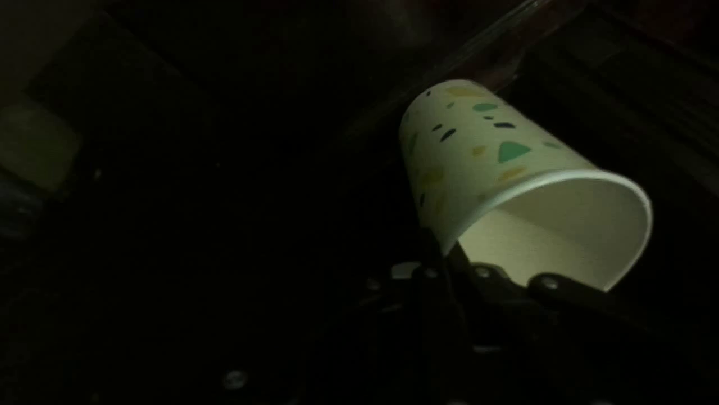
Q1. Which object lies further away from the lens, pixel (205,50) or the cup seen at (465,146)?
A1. Pixel (205,50) sits farther back.

